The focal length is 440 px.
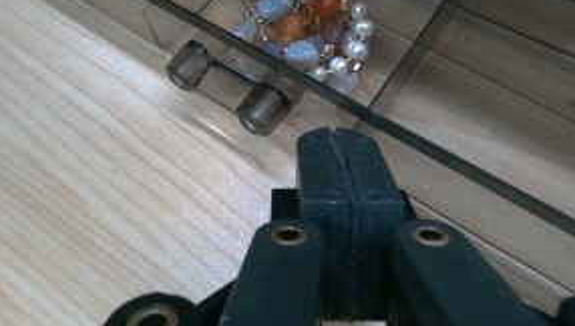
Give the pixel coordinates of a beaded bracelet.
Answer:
(300, 21)

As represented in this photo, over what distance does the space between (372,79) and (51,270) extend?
10.6 centimetres

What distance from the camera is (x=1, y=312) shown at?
0.385 feet

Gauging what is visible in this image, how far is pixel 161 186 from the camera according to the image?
12.7cm

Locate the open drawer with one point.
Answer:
[433,145]

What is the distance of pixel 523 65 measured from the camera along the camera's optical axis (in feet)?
0.43

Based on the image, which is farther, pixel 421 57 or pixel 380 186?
pixel 421 57

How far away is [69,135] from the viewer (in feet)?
0.45

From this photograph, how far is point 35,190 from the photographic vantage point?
13.0 cm

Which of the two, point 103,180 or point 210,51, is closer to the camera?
point 210,51

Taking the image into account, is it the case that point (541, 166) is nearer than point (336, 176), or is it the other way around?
point (336, 176)

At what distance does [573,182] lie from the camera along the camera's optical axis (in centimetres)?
11.6

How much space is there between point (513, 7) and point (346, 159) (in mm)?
101

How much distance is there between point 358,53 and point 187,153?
0.06 meters

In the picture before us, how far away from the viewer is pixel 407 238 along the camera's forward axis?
0.06m

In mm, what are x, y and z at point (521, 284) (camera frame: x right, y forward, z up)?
(52, 97, -27)

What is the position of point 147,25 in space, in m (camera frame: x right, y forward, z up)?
(-0.047, 0.146, 0.047)

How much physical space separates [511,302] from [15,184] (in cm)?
13.4

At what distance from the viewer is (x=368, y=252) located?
0.225ft
